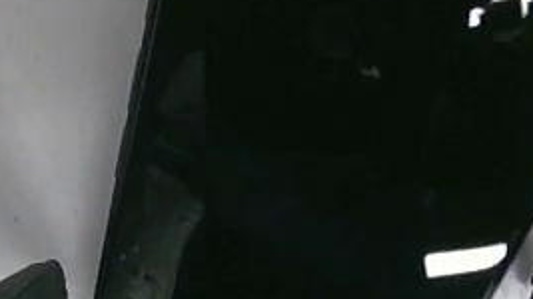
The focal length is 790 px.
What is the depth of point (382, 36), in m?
0.119
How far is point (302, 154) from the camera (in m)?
0.130
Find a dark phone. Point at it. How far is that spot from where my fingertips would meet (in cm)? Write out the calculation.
Where the fingertips would meet: pixel (296, 280), depth ≈ 14.9 cm
Dark phone: pixel (392, 26), depth ≈ 11.8 cm
Forward = object depth − fingertip depth = 11.8 − 14.9 = -3.1 cm
Right of the fingertips ≈ 1.5 cm
Down from the fingertips ≈ -4.2 cm
Distance = √(forward² + right² + down²) = √((-3.1)² + 1.5² + (-4.2)²) = 5.4 cm
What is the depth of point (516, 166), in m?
0.129
